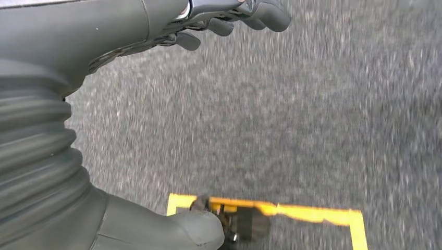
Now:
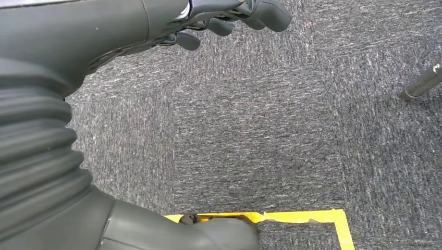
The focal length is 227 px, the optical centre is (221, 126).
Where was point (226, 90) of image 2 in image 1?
[252, 78]
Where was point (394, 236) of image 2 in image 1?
[414, 248]
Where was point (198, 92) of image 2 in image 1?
[222, 78]
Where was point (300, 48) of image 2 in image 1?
[335, 40]
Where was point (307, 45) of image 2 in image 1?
[343, 37]
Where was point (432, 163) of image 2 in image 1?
out of view
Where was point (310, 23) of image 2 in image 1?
[350, 14]
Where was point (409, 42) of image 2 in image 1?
out of view
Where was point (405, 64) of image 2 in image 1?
out of view
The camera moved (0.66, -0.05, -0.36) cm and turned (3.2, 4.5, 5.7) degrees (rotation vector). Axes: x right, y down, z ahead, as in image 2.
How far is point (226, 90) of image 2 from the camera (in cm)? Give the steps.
In image 1: (252, 78)
Lens distortion: small
With the camera's turn undone = (252, 78) rotated by (-3.2, -4.5, -5.7) degrees = (230, 89)
Parallax in x = 230 - 226 = 4 px, too small to triangulate
Estimated depth ~ 50.2 cm
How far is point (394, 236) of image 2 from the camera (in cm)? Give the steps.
In image 1: (414, 248)
Lens distortion: small
With the camera's turn undone = (414, 248) rotated by (-3.2, -4.5, -5.7) degrees = (401, 238)
Parallax in x = 401 - 394 = 7 px, too small to triangulate
Estimated depth ~ 34.8 cm
